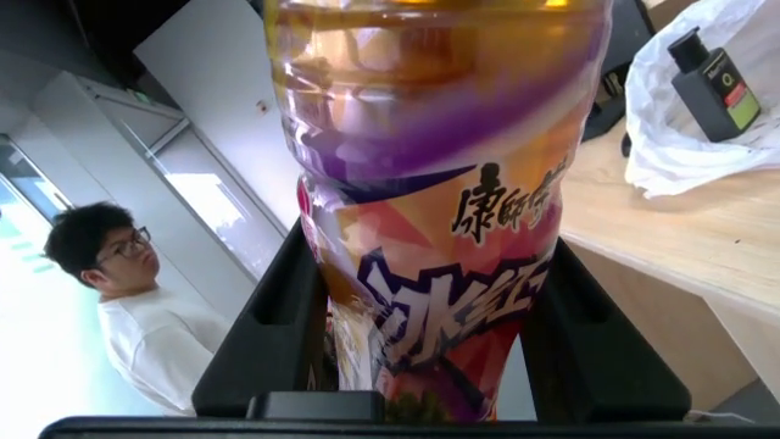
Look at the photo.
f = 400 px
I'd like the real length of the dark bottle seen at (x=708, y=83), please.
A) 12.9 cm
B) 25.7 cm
A
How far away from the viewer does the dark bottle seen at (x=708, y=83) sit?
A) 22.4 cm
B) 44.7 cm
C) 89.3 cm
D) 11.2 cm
B
